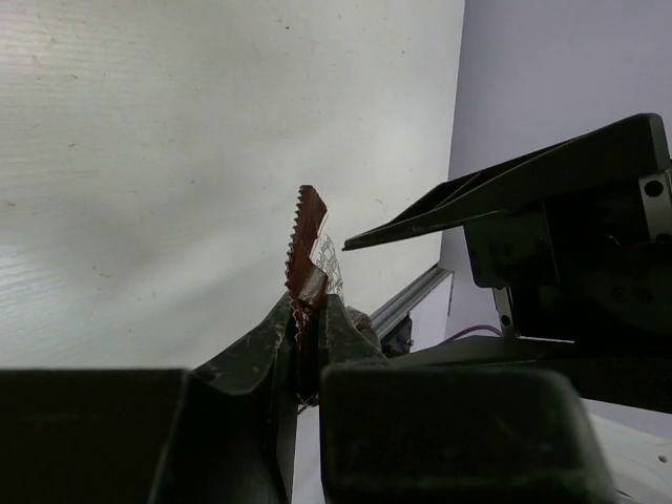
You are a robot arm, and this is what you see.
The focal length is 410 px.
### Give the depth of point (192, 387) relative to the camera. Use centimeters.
Seen from the camera, point (192, 387) lies at a depth of 3.9 centimeters.

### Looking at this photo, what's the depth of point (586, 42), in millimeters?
From where the picture was taken, point (586, 42) is about 549 millimeters away.

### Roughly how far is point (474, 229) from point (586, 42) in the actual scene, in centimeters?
Measured in 3D, the distance from point (474, 229) to point (586, 42) is 50.6 centimeters.

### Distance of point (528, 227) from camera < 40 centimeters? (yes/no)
Yes

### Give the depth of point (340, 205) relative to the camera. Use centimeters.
Relative to the camera, point (340, 205) sits at a depth of 40.2 centimeters.

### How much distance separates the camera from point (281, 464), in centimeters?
The camera is separated from point (281, 464) by 7.9 centimeters.

